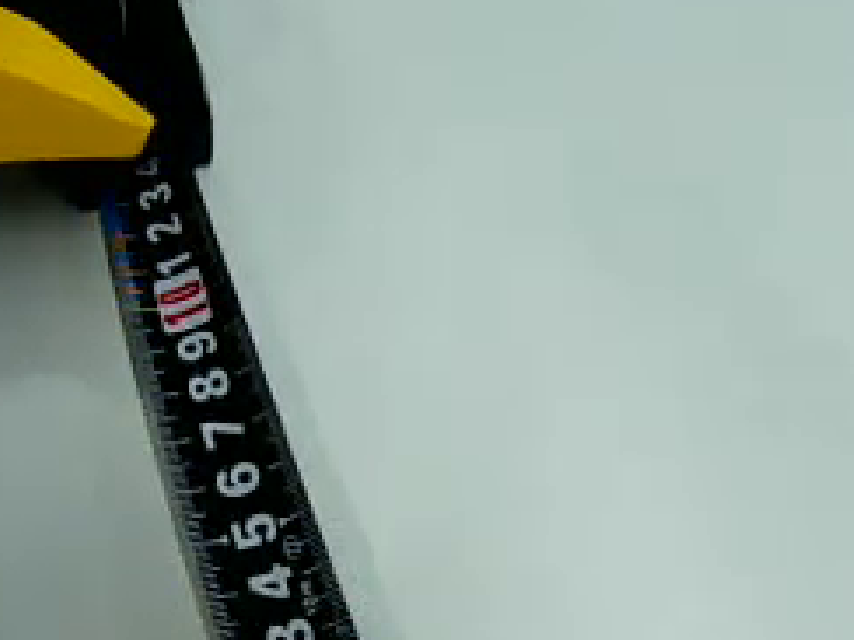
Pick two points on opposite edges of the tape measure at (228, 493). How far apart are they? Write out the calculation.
Physical size ≈ 2.1 cm
Opposite edges: (175, 512), (294, 471)
Size in pixels = √((294 - 175)² + (512 - 471)²) = 126 px
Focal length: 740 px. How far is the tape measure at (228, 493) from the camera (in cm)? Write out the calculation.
Distance = focal length × physical size / size in pixels = 740 × 2.1 / 126 = 12.3 cm
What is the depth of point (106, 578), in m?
0.141
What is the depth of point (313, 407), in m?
0.150
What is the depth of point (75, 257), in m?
0.167
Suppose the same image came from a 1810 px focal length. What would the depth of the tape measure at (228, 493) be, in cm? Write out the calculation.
Distance = focal length × physical size / size in pixels = 1810 × 2.1 / 126 = 30.2 cm
